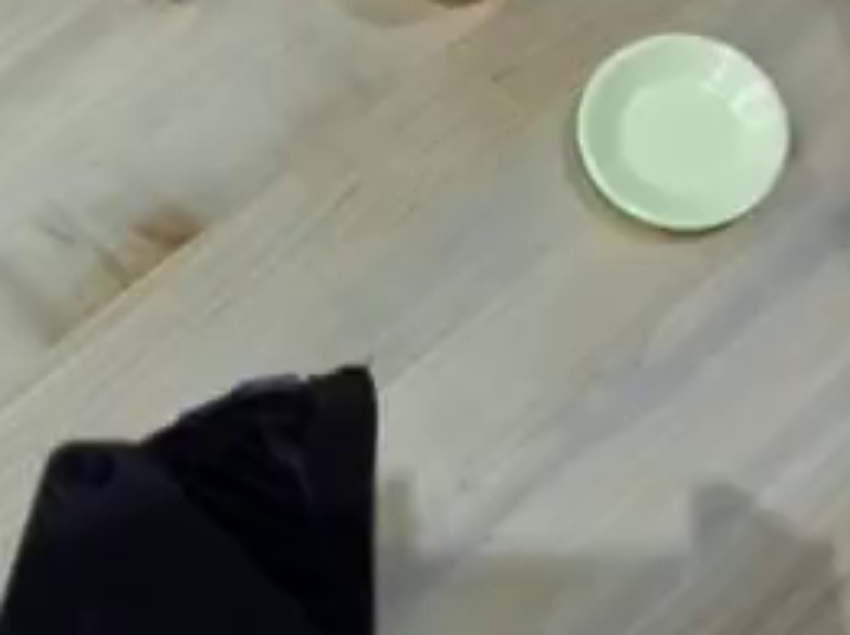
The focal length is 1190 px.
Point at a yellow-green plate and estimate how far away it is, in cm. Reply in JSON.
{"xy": [682, 115], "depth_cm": 45.9}
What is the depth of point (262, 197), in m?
0.46
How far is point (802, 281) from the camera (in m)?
0.45
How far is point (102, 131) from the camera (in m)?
0.47
